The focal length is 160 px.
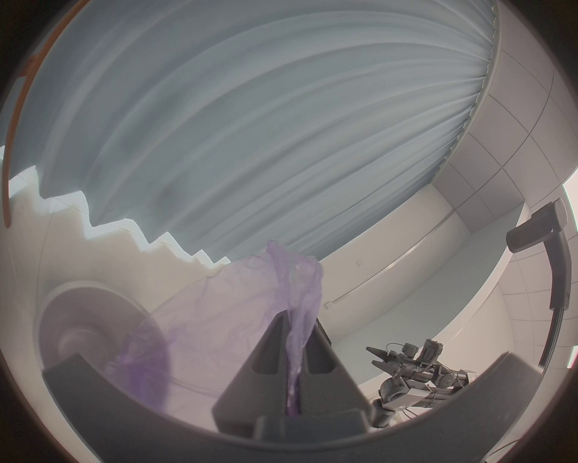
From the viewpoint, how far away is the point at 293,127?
1.400 ft

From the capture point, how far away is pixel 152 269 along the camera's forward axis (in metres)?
0.46

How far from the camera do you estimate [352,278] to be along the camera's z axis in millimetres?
2010

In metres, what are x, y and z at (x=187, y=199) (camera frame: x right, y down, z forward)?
(-0.332, -0.104, 0.449)

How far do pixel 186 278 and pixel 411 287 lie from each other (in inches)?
95.37

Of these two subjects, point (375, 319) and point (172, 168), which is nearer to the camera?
point (172, 168)

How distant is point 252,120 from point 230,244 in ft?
1.96

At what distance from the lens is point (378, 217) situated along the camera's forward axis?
189.1cm

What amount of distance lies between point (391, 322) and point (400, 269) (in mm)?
716

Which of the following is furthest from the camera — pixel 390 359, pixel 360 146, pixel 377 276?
pixel 377 276

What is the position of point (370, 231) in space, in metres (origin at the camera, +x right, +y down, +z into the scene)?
(1.158, -0.009, 2.076)

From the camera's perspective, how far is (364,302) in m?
1.86

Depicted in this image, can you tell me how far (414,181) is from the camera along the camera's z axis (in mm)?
1433

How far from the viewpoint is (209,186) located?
44.9cm

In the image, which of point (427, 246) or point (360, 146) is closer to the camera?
point (360, 146)

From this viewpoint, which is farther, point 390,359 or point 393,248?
point 393,248

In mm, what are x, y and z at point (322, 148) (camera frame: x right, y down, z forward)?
(133, -336, 582)

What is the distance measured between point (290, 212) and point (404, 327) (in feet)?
6.86

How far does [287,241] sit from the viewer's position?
1118 mm

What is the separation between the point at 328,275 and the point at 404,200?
5.104 ft

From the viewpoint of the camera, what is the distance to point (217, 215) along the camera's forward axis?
2.017 ft

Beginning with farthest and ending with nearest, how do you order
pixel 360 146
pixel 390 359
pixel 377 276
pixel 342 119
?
pixel 377 276 → pixel 360 146 → pixel 342 119 → pixel 390 359

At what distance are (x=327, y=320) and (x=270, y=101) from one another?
2302mm
